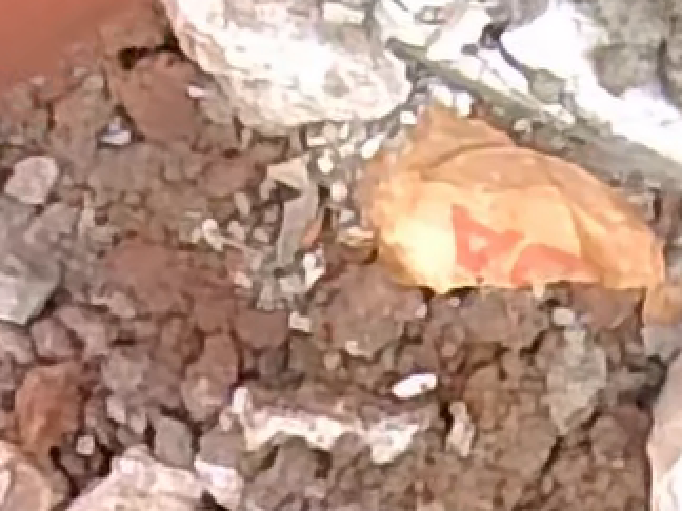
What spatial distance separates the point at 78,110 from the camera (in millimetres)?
601

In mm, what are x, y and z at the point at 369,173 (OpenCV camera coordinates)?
(12, -33, 579)

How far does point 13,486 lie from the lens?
598mm

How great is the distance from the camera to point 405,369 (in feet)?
1.961

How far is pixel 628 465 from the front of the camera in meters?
0.586

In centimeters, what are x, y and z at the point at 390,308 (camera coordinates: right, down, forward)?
(2.1, 2.1, 58.5)

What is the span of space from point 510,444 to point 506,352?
0.040 meters

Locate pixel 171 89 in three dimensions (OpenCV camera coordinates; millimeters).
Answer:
(-69, -69, 596)

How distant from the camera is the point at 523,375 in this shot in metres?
0.583

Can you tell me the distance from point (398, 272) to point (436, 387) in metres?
0.051

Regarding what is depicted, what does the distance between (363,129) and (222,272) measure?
0.089 m

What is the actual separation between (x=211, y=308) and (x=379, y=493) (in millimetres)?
105

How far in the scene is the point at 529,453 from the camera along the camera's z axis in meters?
0.576

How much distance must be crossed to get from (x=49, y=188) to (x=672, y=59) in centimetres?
26.1

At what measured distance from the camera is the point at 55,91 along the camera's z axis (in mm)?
602

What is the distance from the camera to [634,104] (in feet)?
1.756

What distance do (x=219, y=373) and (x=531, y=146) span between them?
0.159 metres

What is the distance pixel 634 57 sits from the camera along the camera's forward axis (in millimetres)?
517
